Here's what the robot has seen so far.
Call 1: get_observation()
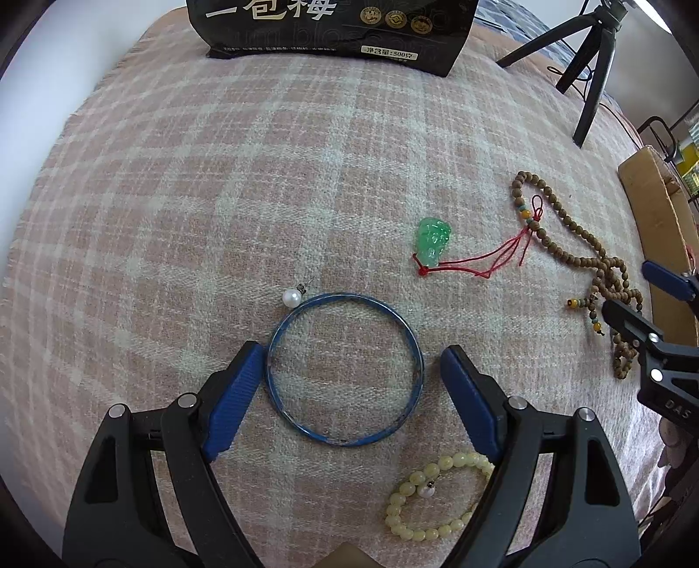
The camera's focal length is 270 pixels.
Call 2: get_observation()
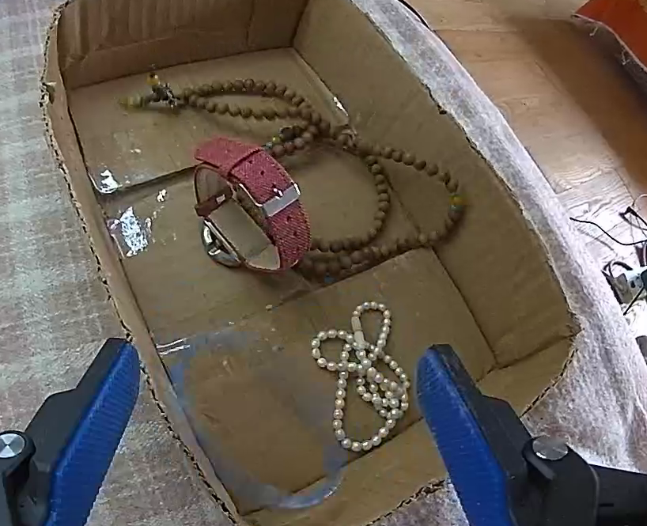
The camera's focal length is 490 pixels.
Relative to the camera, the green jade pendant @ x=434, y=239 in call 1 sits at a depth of thirteen centimetres.
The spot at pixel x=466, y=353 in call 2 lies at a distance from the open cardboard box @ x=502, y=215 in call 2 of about seven centimetres.
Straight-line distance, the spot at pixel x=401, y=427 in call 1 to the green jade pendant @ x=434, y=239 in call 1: nine centimetres.
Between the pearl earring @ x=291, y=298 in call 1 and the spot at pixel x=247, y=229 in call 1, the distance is four centimetres.
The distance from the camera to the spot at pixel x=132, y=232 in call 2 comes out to twenty-two centimetres.
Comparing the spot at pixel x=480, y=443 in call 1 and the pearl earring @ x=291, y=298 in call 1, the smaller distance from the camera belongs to the spot at pixel x=480, y=443 in call 1.
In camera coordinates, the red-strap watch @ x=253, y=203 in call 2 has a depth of eighteen centimetres.
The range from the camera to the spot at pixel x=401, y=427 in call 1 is eleven centimetres.
